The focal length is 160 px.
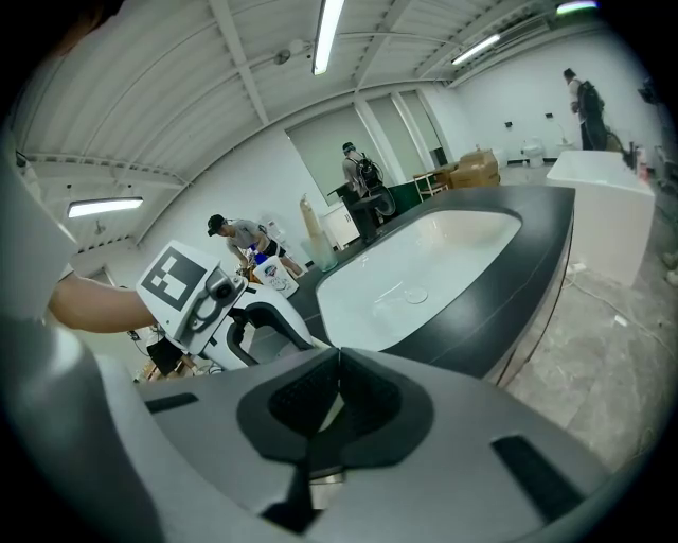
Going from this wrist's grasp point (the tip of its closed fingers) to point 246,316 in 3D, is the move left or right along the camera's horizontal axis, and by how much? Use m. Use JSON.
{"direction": "left", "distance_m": 0.103}

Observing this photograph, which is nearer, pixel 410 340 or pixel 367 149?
pixel 410 340

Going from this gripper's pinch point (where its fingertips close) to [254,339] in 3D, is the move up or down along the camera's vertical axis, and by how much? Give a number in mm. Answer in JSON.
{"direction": "down", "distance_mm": 108}

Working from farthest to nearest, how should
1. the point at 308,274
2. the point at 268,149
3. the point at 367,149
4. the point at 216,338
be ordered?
the point at 367,149, the point at 268,149, the point at 308,274, the point at 216,338

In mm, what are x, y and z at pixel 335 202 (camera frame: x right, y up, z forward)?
(-90, 1212, 2815)

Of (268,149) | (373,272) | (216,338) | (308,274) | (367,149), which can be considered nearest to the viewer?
(216,338)

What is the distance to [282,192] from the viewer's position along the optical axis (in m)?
2.532

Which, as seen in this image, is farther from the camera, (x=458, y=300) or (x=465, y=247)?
(x=465, y=247)

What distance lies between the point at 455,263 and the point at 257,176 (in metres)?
3.071

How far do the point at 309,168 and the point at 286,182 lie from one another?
0.494 meters

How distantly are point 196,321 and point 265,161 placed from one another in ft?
10.200

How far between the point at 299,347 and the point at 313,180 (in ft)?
9.689

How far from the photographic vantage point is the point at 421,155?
9.342 feet

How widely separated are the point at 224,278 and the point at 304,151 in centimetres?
313.1

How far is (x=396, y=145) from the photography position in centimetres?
270.8

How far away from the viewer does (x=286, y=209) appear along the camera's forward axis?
2.631 meters

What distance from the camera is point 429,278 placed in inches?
13.17

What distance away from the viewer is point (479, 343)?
101 mm

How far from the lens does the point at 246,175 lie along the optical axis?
2.301 meters

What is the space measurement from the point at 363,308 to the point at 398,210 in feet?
9.275

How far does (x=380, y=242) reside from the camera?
442mm

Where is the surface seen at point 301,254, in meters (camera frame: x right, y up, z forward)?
(-0.726, 0.257, 2.927)

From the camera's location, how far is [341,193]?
407mm

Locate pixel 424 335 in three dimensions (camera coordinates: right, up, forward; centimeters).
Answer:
(8.5, -6.8, 14.2)

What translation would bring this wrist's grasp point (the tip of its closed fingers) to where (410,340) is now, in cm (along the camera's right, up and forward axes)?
(7.9, -2.2, 4.0)

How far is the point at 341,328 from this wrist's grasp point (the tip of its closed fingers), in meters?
0.172

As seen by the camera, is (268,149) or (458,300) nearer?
(458,300)
